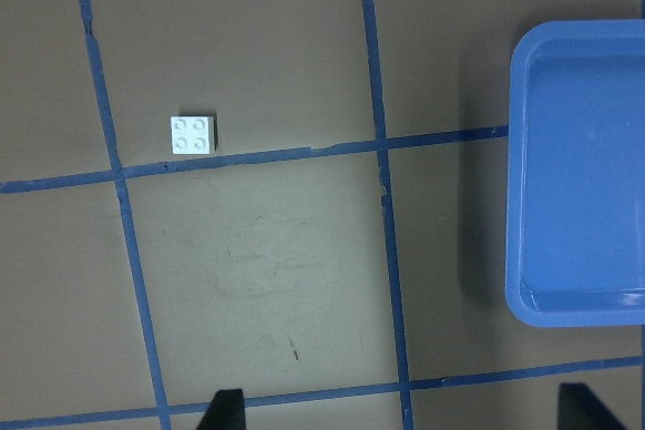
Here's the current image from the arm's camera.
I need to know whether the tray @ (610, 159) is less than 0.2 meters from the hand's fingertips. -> No
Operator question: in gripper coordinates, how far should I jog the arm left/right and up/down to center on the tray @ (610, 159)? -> Right: 0.215 meters / up: 0.072 meters
